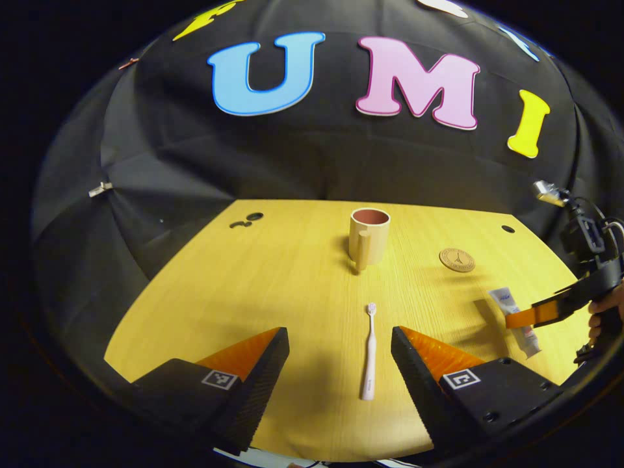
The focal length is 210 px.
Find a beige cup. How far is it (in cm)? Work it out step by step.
Position in the image: (368, 218)
Opposite edges: (349, 238), (386, 240)
Span in the image = √((386 − 349)² + (240 − 238)²) = 37 px
True span ≈ 7.3 cm
Distance = focal length × true span / span in the image = 210 × 7.3 / 37 = 41.4 cm
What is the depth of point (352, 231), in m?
0.40
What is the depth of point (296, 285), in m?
0.36
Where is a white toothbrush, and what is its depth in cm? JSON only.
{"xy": [368, 394], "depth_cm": 17.9}
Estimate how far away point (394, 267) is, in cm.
41.1
